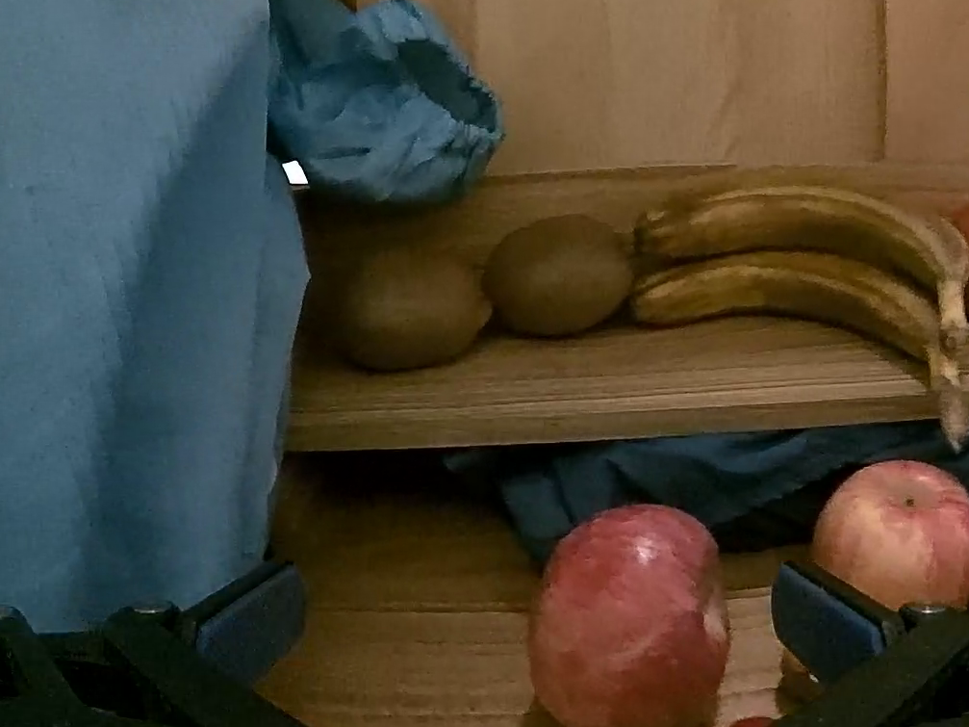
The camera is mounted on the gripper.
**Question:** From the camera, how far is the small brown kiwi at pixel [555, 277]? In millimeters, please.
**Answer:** 291

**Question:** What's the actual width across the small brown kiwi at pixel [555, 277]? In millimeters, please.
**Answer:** 62

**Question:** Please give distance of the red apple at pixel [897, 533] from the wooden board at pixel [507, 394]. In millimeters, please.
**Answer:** 148

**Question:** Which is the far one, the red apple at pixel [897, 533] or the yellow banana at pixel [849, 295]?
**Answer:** yellow banana

